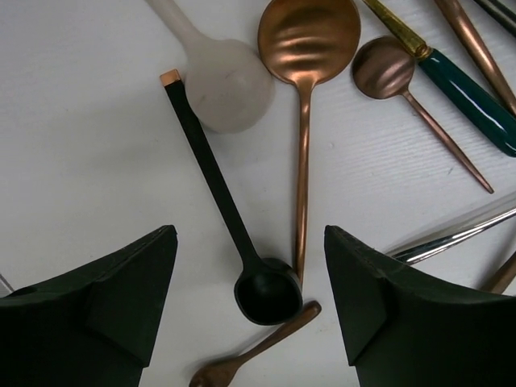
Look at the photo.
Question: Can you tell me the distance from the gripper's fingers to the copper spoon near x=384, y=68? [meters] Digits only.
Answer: 0.109

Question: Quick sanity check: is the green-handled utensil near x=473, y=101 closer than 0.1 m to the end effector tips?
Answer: No.

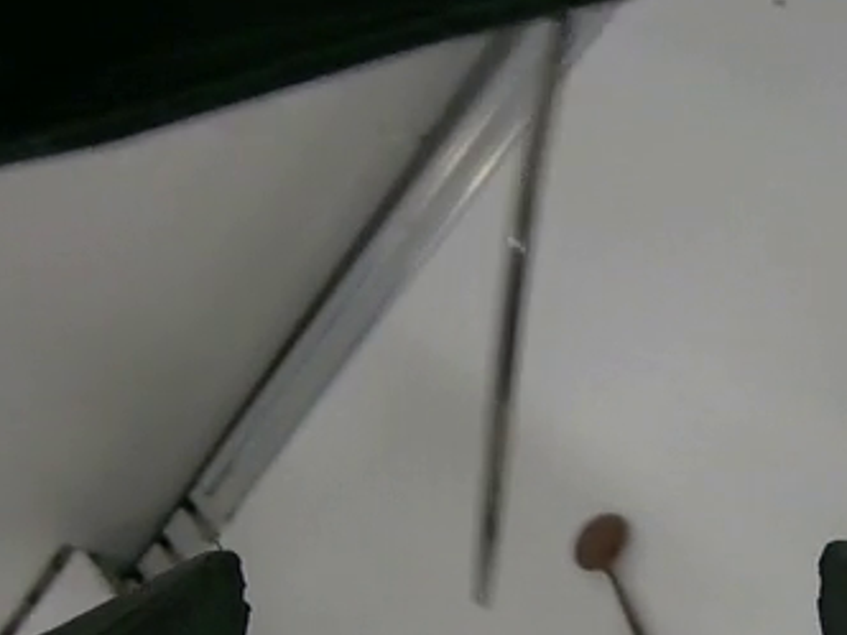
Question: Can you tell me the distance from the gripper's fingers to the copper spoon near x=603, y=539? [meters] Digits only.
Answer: 0.333

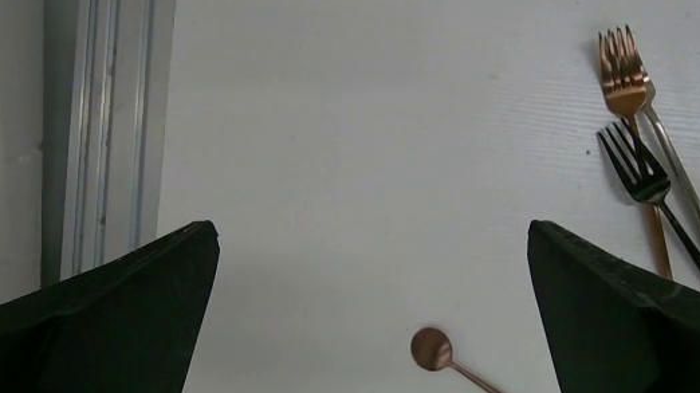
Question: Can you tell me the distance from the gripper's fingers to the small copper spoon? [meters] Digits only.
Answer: 0.256

